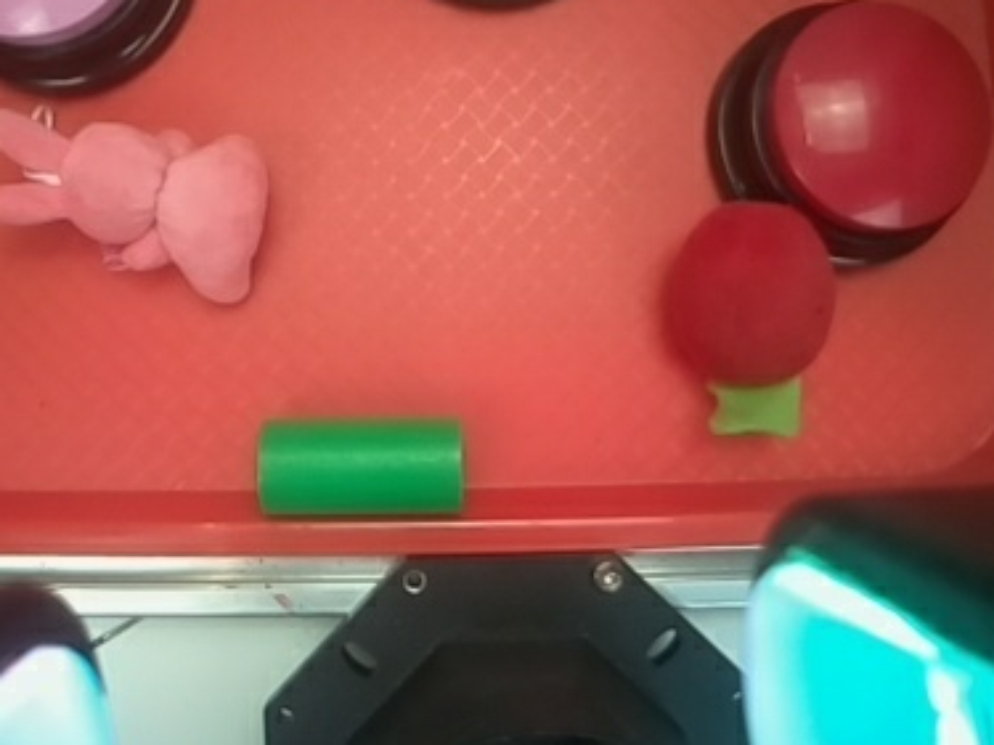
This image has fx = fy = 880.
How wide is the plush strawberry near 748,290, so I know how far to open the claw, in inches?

2 in.

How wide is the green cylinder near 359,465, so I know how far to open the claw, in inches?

1 in.

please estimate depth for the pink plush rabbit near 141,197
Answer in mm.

262 mm.

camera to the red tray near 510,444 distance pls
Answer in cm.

28 cm.

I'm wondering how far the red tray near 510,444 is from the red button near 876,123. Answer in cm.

15 cm.

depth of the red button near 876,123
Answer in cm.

25 cm.

